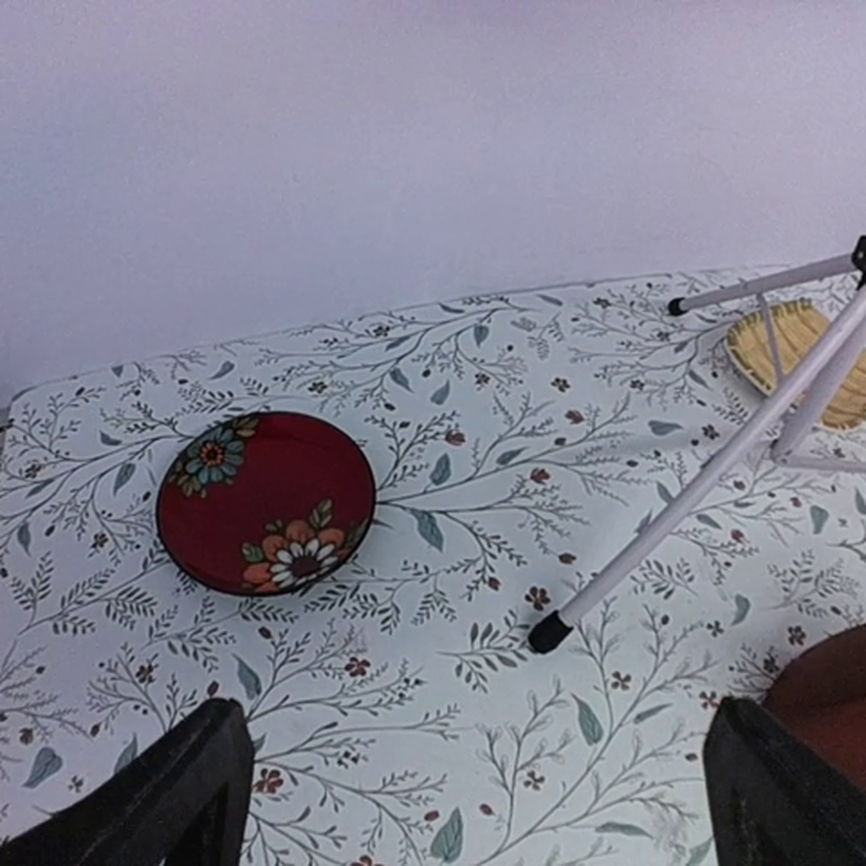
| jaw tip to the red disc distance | 36.2 cm |
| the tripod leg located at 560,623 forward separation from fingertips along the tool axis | 21.4 cm |
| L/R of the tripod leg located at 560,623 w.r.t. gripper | right |
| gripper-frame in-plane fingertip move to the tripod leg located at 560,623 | right 5.0 cm and down 17.9 cm |
